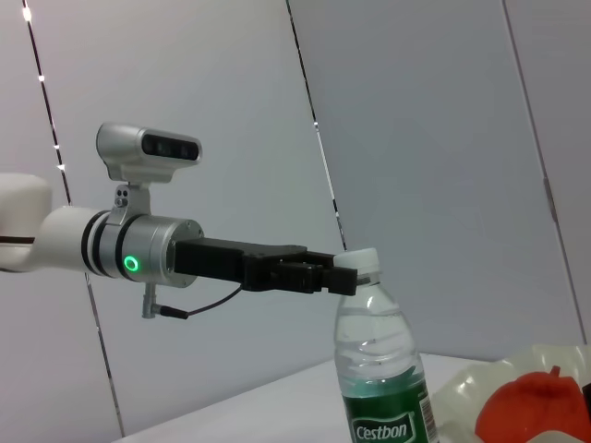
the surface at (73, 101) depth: 788 mm
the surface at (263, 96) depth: 899 mm
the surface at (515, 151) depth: 612 mm
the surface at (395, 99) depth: 756 mm
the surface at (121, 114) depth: 811 mm
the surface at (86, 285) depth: 778 mm
